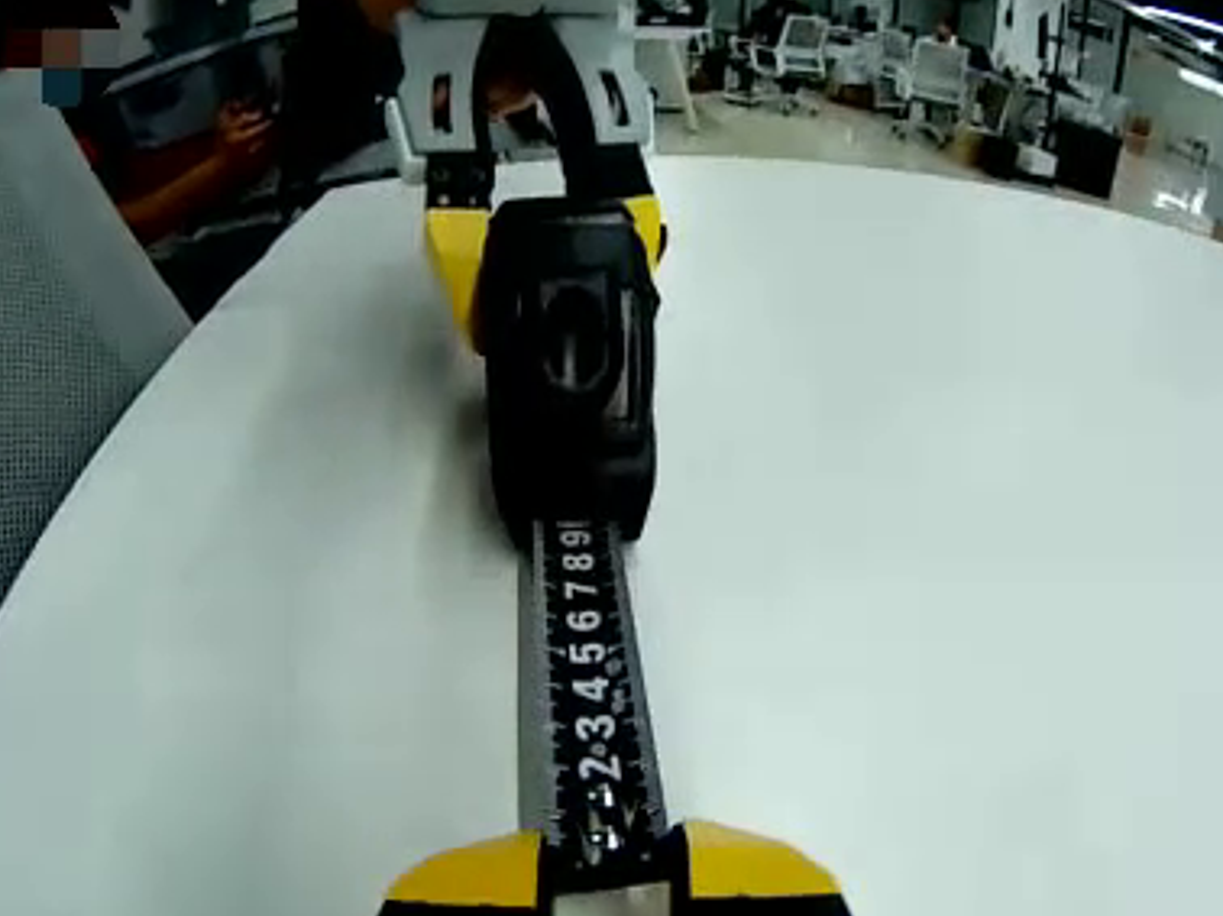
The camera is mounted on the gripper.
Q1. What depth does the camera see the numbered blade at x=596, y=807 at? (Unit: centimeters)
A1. I'd say 12.2cm.

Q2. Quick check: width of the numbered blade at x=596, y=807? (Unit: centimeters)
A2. Around 2.5cm across.

